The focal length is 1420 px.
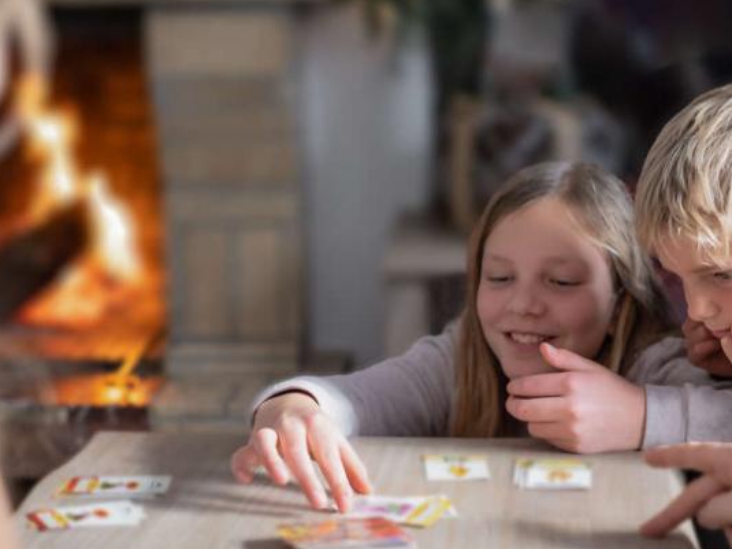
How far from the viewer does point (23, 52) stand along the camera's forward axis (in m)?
0.83

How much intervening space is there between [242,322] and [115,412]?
509 mm

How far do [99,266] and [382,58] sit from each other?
3.38 feet

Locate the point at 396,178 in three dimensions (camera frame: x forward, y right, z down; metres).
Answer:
(3.99, 0.08, -0.27)

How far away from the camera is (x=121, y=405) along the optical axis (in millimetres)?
3491

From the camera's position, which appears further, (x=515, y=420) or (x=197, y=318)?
(x=197, y=318)

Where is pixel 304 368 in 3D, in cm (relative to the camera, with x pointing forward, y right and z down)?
(386, -17, 26)

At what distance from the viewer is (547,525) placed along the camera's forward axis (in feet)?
4.45

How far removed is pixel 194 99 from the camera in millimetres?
3712

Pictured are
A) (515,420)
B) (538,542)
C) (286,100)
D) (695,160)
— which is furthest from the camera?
(286,100)

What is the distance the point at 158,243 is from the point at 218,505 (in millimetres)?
2812

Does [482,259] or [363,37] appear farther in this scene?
[363,37]

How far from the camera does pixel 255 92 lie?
146 inches

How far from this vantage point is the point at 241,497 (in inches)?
57.9

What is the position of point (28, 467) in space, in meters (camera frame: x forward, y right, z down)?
(3.05, -0.72, 0.41)

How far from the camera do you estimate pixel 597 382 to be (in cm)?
162

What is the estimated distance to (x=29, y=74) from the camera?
34.3 inches

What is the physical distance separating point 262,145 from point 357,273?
0.50 metres

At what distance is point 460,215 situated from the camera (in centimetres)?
378

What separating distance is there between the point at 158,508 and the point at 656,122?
2569 mm

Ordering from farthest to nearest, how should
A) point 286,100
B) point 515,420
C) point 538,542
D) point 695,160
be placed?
1. point 286,100
2. point 515,420
3. point 695,160
4. point 538,542

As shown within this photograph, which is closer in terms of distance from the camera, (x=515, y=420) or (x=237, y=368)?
(x=515, y=420)

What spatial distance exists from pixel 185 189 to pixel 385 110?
0.60 metres
